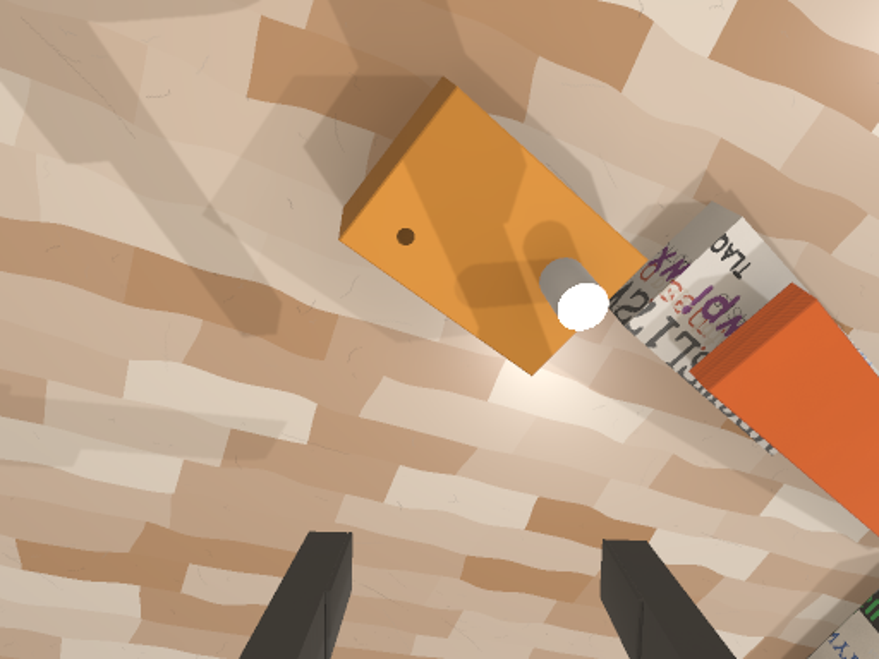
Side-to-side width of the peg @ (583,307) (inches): 0.6 inches
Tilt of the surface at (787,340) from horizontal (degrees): 8°
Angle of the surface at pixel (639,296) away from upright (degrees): 0°
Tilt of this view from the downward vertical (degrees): 29°
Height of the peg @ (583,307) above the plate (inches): 0.8 inches
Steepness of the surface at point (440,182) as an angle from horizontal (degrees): 0°
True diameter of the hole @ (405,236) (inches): 0.2 inches
